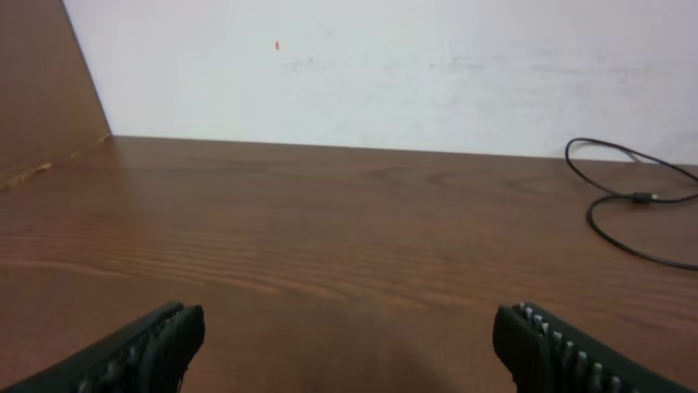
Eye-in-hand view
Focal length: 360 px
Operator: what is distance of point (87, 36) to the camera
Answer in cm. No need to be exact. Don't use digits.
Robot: fifty-nine centimetres
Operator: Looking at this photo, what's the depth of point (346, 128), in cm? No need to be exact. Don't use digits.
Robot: sixty-one centimetres
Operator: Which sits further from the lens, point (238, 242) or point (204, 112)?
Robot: point (204, 112)
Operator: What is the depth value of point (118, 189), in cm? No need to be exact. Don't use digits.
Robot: fifty centimetres
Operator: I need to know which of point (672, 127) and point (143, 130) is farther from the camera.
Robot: point (143, 130)
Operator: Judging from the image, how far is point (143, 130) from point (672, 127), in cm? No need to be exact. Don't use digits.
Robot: ninety centimetres
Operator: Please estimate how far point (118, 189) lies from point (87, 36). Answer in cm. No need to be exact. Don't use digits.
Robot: twenty-nine centimetres
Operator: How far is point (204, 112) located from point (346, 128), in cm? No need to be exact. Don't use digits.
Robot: twenty-six centimetres
